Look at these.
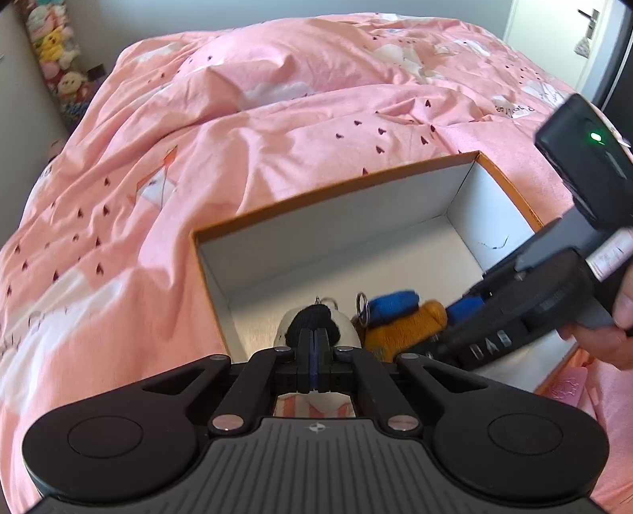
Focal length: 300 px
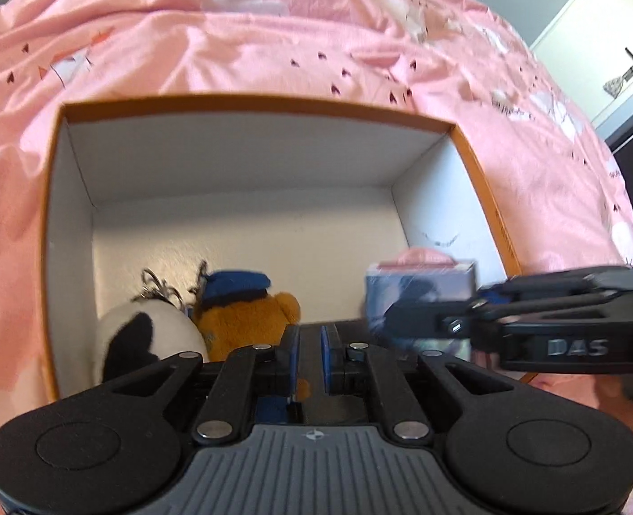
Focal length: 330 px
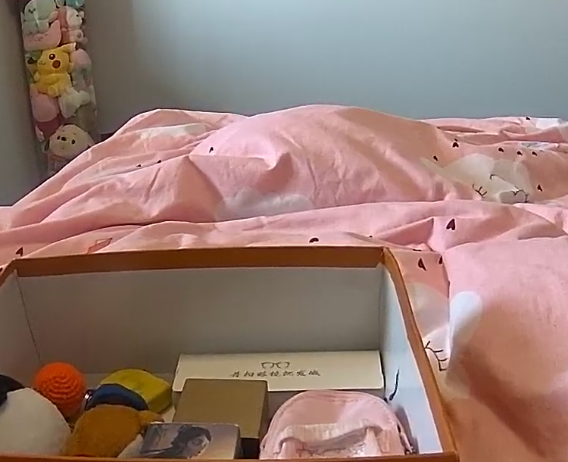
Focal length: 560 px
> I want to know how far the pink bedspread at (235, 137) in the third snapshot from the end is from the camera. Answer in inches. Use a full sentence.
The pink bedspread at (235, 137) in the third snapshot from the end has a depth from the camera of 15.1 inches.
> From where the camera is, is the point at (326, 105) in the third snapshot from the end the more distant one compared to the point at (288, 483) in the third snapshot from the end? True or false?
True
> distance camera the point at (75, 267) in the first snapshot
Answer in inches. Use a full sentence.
Seen from the camera, the point at (75, 267) in the first snapshot lies at a depth of 10.1 inches.
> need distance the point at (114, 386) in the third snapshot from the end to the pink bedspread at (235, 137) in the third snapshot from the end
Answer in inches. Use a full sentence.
The actual distance between the point at (114, 386) in the third snapshot from the end and the pink bedspread at (235, 137) in the third snapshot from the end is close to 13.4 inches.
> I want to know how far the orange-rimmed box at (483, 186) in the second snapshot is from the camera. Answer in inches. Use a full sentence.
The camera depth at the orange-rimmed box at (483, 186) in the second snapshot is 9.5 inches.
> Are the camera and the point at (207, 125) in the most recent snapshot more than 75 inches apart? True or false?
False
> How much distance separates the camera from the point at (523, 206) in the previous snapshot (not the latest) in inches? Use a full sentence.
The point at (523, 206) in the previous snapshot (not the latest) sits 12.4 inches from the camera.
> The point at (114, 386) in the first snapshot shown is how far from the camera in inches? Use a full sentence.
The range from the camera to the point at (114, 386) in the first snapshot shown is 6.6 inches.
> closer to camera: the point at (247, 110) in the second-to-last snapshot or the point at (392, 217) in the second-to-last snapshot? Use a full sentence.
Out of the point at (247, 110) in the second-to-last snapshot and the point at (392, 217) in the second-to-last snapshot, closest to the camera is the point at (247, 110) in the second-to-last snapshot.
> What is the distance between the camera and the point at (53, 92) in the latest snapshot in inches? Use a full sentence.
The z-distance from the camera to the point at (53, 92) in the latest snapshot is 73.9 inches.
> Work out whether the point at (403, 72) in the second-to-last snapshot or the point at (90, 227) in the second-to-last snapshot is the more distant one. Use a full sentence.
Looking at the point at (403, 72) in the second-to-last snapshot and the point at (90, 227) in the second-to-last snapshot, the one further back is the point at (403, 72) in the second-to-last snapshot.
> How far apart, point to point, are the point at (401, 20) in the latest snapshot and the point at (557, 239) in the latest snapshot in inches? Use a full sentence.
The straight-line distance between the point at (401, 20) in the latest snapshot and the point at (557, 239) in the latest snapshot is 61.1 inches.
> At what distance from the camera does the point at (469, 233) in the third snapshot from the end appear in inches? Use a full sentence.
The distance from the camera to the point at (469, 233) in the third snapshot from the end is 12.8 inches.
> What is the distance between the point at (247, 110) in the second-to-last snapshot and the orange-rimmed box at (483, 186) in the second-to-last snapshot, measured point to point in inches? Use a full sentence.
The 3D distance between the point at (247, 110) in the second-to-last snapshot and the orange-rimmed box at (483, 186) in the second-to-last snapshot comes to 7.3 inches.
